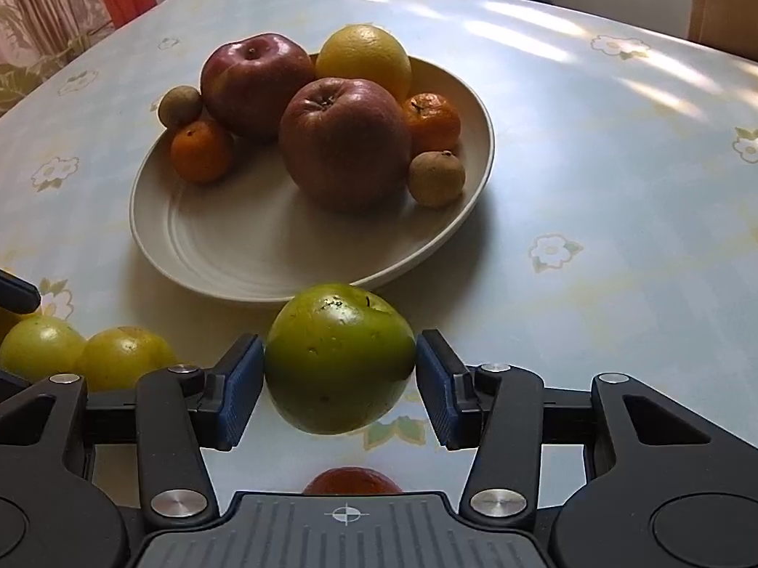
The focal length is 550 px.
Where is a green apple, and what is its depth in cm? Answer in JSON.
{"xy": [340, 356], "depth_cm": 13.6}
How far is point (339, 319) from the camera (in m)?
0.140
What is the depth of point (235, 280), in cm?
25.8
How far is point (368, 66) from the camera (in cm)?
28.9
